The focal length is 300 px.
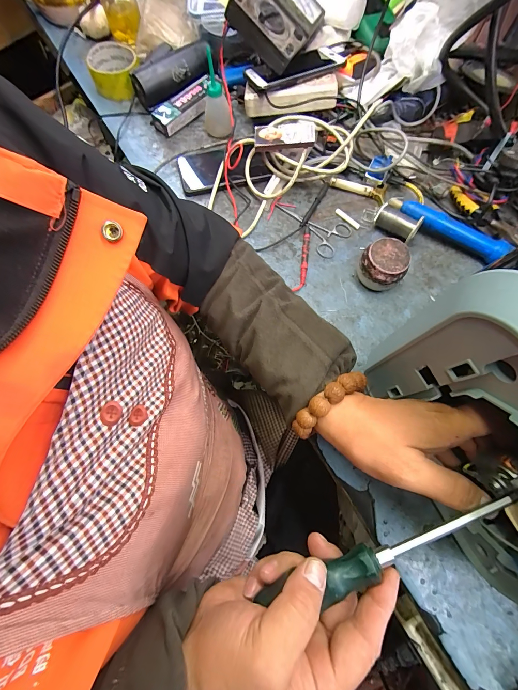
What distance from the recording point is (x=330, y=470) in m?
0.374

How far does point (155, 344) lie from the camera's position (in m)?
0.258

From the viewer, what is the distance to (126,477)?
219mm

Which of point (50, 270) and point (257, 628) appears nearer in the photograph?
point (50, 270)

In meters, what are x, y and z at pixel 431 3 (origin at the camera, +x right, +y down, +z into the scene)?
(0.241, -0.476, 0.417)

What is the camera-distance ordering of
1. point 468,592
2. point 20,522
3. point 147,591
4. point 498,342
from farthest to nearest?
point 468,592, point 147,591, point 498,342, point 20,522

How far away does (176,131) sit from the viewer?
531 mm

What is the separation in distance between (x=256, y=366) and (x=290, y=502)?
0.307 metres

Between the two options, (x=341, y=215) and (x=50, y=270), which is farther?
(x=341, y=215)

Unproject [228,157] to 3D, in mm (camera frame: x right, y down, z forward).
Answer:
(-49, -297, 473)

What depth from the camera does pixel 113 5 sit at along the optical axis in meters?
0.543

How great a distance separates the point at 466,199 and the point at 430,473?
457mm

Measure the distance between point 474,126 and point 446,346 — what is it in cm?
52.1

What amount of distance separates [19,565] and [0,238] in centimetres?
16.8

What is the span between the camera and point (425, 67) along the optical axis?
1.493ft

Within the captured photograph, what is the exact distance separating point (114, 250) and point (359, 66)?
2.005ft

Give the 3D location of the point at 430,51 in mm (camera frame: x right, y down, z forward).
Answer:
(261, -447, 456)

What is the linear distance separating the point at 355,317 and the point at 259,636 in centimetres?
35.8

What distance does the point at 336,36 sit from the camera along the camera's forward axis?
55.2 centimetres

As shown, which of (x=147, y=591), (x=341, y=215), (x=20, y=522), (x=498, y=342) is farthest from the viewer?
(x=341, y=215)

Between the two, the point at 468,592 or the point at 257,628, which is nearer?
the point at 257,628

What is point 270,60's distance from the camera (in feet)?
1.512

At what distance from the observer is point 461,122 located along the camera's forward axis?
51.7 cm
